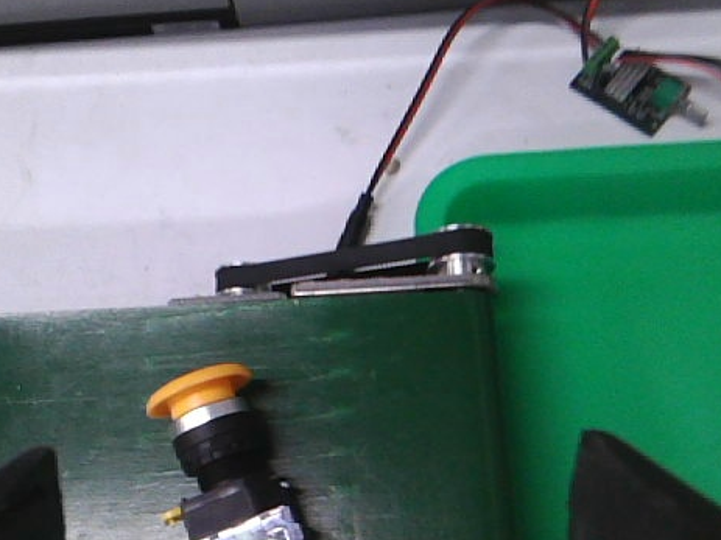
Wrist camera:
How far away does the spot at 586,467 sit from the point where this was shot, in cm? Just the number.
11.0
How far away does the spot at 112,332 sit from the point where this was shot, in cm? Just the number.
29.2
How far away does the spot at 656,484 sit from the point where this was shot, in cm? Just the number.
9.6
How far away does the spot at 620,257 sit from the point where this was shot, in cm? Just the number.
36.9
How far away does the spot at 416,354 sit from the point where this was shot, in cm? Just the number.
28.6
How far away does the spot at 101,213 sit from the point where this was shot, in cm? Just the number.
38.9
